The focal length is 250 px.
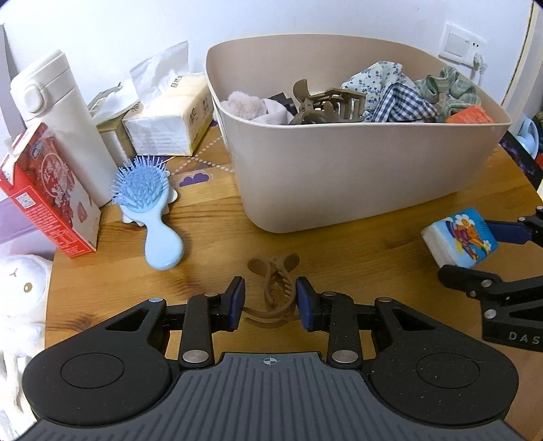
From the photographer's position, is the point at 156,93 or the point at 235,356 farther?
the point at 156,93

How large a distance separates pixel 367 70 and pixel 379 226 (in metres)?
0.174

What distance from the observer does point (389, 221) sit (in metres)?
0.229

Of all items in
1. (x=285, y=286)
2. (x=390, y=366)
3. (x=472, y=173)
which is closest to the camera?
(x=390, y=366)

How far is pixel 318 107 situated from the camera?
0.647ft

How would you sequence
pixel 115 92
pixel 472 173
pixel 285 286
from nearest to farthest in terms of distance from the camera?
pixel 285 286, pixel 472 173, pixel 115 92

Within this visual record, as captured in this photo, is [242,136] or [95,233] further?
[95,233]

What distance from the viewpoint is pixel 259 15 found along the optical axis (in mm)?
281

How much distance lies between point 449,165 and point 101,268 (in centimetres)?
33.3

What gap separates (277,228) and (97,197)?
0.659 ft

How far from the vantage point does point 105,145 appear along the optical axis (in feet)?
0.798

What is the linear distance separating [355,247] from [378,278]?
3.5 cm

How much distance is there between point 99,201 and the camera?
237 millimetres

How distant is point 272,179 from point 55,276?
252 mm

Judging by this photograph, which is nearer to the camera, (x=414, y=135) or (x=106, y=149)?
(x=414, y=135)

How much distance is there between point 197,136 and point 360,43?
0.802ft

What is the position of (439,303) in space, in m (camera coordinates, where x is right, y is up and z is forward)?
(0.150, -0.072, 0.179)

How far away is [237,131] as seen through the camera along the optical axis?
0.416ft

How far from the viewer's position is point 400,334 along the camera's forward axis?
2.59 inches

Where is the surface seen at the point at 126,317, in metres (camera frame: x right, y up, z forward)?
(-0.054, -0.036, 0.079)

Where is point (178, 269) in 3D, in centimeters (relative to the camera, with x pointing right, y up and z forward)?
(-7.9, -4.1, 20.6)

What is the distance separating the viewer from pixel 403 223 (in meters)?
0.227

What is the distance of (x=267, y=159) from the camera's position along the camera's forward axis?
137 mm
